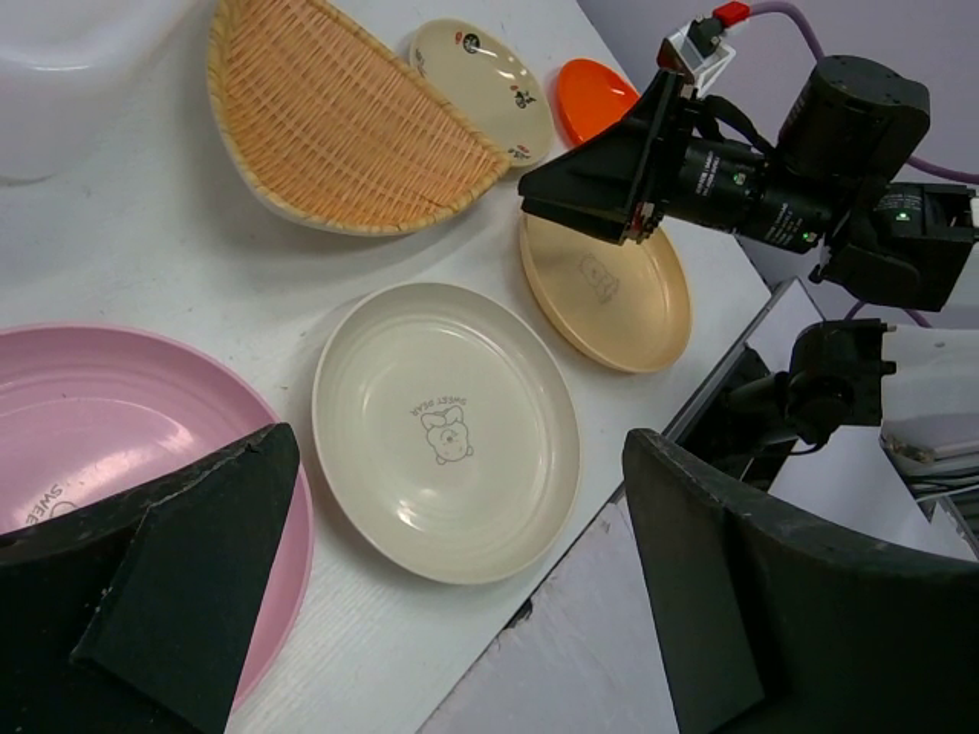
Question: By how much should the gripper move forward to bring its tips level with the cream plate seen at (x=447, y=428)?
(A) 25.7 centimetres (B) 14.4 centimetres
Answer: B

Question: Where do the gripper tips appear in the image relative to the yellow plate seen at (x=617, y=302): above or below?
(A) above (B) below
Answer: B

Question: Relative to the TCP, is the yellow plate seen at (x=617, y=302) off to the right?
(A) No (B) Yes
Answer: B

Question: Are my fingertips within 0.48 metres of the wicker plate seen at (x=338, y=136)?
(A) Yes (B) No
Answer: A

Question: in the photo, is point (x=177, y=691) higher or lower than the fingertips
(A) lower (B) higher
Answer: A

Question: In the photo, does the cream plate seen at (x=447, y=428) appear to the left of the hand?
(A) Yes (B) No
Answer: A

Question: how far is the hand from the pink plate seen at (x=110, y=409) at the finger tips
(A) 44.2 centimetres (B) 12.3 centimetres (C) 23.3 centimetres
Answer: C

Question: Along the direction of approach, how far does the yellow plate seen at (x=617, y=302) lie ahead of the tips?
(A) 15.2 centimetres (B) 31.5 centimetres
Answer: B

